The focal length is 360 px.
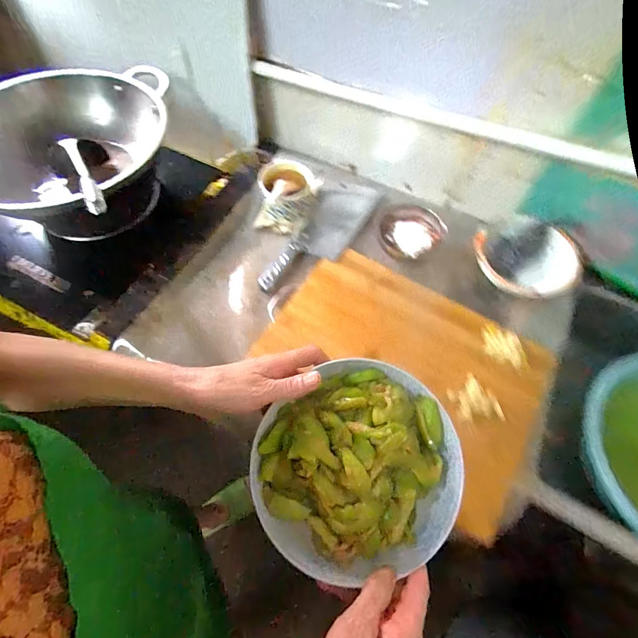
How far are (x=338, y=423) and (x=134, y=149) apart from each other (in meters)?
0.649

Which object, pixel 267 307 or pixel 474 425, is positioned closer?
pixel 474 425

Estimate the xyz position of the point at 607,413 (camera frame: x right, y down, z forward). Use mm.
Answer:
(483, 158, 598)

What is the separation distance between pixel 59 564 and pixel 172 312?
389 mm

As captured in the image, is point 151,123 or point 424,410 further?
point 151,123

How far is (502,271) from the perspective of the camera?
578 mm

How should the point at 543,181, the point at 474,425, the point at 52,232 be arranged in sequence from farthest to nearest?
the point at 52,232 > the point at 543,181 > the point at 474,425

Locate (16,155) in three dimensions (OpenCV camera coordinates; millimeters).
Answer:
(-492, -266, 580)

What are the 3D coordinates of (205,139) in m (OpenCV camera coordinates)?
(-0.239, -0.378, 0.752)

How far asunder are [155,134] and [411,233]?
1.669 feet

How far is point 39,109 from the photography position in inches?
23.91

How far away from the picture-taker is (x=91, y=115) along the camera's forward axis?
0.643 meters

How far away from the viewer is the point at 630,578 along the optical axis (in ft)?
2.577

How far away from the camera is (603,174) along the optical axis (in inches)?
19.31

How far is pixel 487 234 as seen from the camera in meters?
0.584

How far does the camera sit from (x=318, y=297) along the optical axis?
1.836 ft

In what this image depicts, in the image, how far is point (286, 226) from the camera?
632 mm

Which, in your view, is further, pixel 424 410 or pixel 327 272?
pixel 327 272

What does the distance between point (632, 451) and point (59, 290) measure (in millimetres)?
979

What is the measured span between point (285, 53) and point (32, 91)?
44.4 centimetres

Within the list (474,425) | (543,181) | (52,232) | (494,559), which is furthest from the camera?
(494,559)

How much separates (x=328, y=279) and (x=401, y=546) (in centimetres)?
37.2

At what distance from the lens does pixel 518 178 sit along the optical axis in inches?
22.07
